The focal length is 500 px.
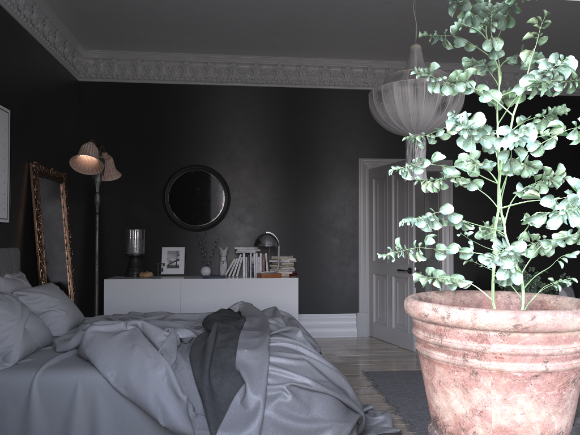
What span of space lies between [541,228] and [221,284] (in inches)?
188

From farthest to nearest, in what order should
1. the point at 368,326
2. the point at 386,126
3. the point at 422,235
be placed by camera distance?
the point at 422,235 > the point at 368,326 > the point at 386,126

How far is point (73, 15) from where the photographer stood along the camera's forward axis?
18.6 feet

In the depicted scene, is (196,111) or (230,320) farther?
(196,111)

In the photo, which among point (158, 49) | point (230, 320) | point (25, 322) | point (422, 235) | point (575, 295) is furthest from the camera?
point (422, 235)

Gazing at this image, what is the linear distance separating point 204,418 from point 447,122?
244cm

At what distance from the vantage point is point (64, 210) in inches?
239

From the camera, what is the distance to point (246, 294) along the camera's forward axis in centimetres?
632

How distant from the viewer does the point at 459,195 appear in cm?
731

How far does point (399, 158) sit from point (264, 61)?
7.70 ft

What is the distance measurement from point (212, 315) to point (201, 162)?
3.27 meters

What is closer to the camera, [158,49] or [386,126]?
[386,126]

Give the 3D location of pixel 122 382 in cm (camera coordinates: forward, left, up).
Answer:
(302, 101, -93)

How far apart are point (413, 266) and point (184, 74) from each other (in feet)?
13.1

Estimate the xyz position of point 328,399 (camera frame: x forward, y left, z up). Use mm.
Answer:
(3074, -234, -1053)

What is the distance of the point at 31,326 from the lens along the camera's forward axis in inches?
135

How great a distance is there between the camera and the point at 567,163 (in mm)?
7485

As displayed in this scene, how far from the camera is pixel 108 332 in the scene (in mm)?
3380

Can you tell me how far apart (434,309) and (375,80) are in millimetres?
6707

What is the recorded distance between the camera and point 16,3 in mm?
4853

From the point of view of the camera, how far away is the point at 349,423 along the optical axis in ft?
9.91

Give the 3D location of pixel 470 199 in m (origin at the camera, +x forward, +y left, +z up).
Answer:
(7.33, -2.64, 0.41)

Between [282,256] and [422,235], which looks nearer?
[282,256]
